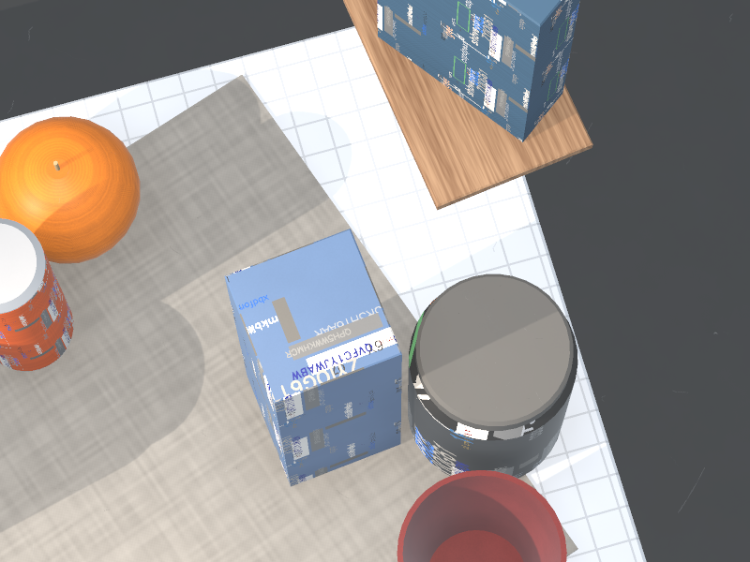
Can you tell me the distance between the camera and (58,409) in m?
1.473

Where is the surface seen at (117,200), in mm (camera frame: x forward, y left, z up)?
(1442, 145, 45)

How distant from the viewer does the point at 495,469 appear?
1.413 meters

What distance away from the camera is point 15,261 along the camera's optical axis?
135.7 centimetres

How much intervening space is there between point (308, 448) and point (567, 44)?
0.258 meters

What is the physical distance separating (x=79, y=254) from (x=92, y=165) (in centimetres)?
5.3

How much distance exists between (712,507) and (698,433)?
0.233ft

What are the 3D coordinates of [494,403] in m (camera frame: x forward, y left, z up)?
(1.326, -0.062, -0.063)

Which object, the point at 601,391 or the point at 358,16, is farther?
the point at 601,391

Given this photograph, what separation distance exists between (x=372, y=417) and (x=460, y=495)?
67 millimetres

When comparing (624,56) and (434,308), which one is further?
(624,56)

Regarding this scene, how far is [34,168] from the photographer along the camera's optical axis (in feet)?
4.700

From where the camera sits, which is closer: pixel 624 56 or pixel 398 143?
pixel 398 143

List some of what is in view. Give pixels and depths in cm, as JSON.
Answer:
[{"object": "box", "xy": [319, 356], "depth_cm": 126.4}]

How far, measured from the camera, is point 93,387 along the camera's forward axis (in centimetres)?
147.6

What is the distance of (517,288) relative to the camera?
1343 millimetres

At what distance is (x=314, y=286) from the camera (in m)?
1.274

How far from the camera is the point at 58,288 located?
1416 millimetres
